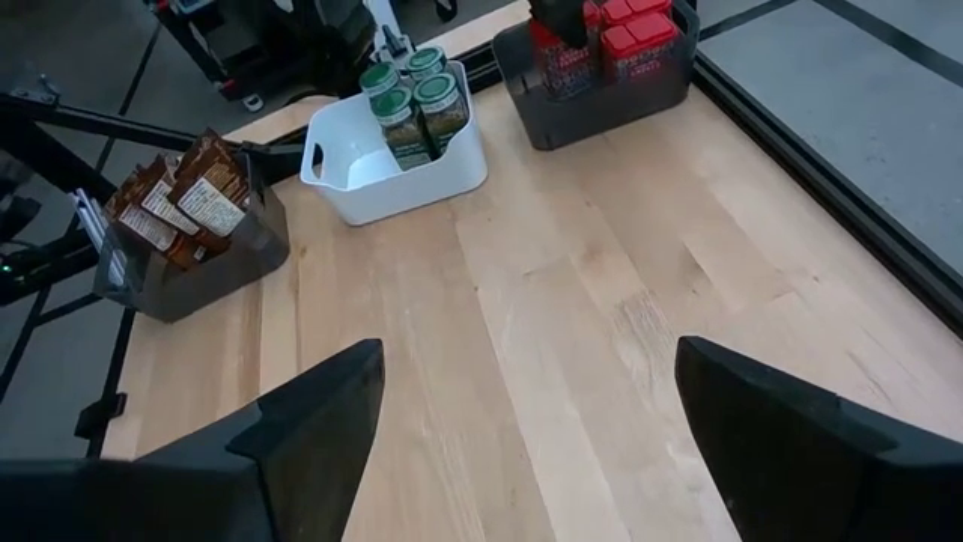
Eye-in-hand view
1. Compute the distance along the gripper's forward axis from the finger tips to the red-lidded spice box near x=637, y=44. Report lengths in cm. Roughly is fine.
42 centimetres
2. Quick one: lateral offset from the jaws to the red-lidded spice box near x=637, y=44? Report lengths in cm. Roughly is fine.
14 centimetres to the right
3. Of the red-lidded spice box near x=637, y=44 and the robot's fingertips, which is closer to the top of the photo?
the red-lidded spice box near x=637, y=44
